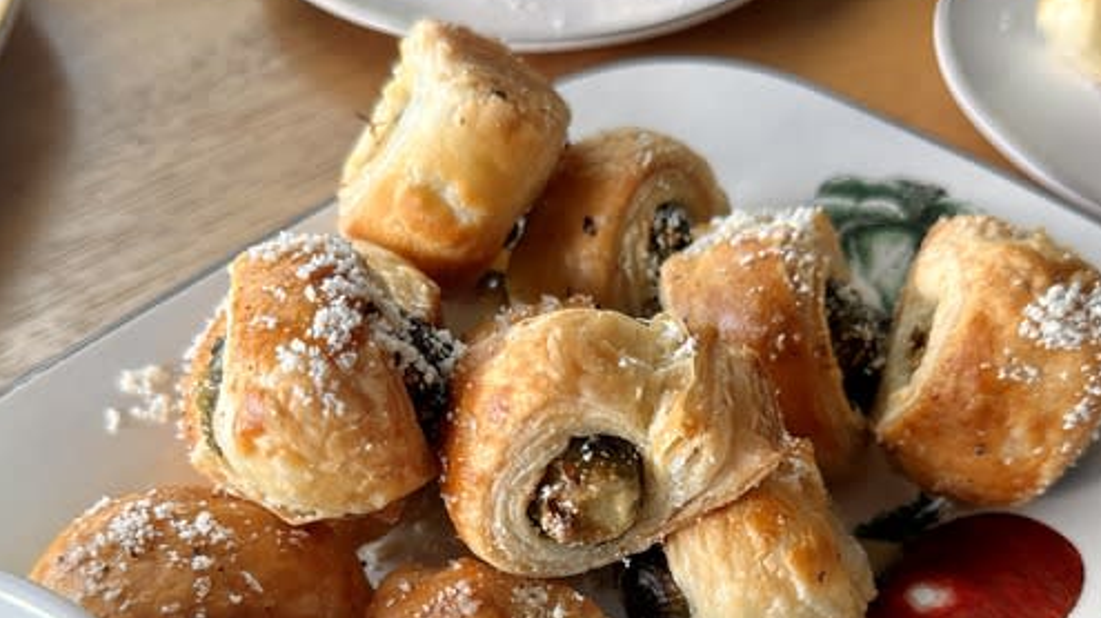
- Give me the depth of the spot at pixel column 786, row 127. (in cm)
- It's roughly 38.8 centimetres from the lens.
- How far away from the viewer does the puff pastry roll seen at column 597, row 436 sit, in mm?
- Roughly 300 millimetres from the viewpoint.
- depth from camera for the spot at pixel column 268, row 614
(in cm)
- Looks like 29.2 centimetres.
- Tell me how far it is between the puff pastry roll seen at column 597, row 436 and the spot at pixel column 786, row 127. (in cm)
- Around 11.1 centimetres, point to point.
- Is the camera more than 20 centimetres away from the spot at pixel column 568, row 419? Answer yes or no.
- yes
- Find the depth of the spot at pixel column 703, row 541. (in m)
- It's 0.302 metres away.
